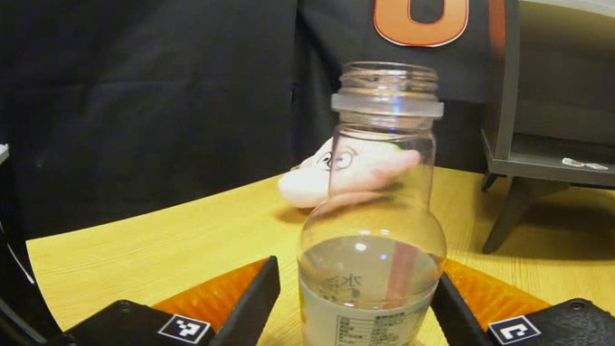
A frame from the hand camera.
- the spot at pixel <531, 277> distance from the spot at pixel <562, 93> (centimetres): 37
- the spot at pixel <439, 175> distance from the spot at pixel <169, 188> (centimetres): 69
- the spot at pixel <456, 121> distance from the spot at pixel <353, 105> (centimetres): 62
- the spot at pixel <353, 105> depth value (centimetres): 9
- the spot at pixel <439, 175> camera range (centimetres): 60
